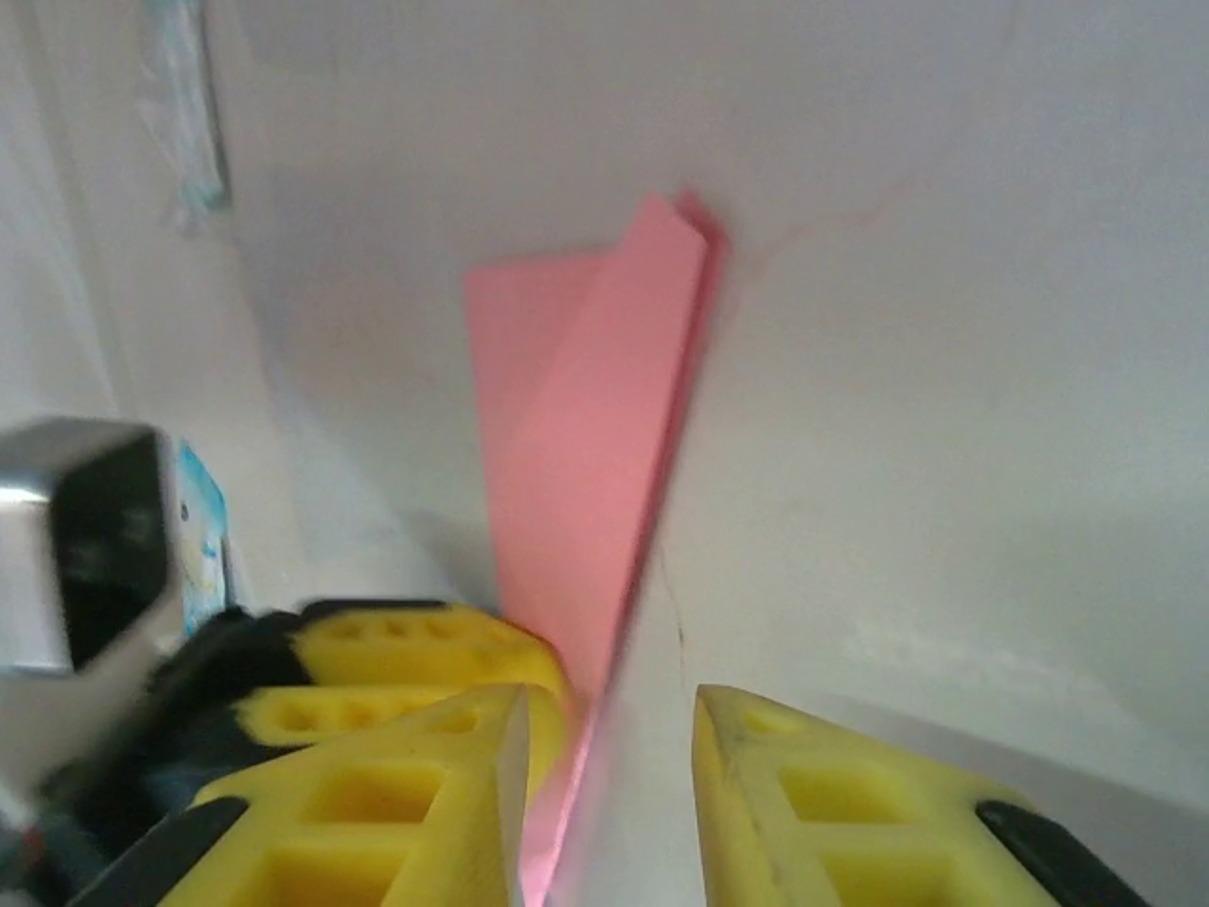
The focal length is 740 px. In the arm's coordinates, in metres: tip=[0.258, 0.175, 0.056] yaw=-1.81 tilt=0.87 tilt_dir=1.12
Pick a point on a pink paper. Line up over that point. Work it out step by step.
Pink paper: pixel (580, 339)
Going straight down, the gripper lands at: (820, 603)
Error right in the picture ~ -0.061 m
Error up in the picture ~ 0.036 m
Picture right, in the arm's axes = (cos(yaw), sin(yaw)) = (cos(-1.81), sin(-1.81)) = (-0.237, -0.972)
Picture up, in the arm's axes = (-sin(yaw), cos(yaw)) = (0.972, -0.237)
Move = error right * picture right + error up * picture up = -0.061 * (-0.237, -0.972) + 0.036 * (0.972, -0.237) = (0.049, 0.051) m
New position = tip + move = (0.258, 0.175) + (0.049, 0.051) = (0.307, 0.226) m
Length of the move = sqrt(0.049**2 + 0.051**2) = 0.071 m
Lined up already (within 0.02 m)? 0.071 >= 0.02, so no
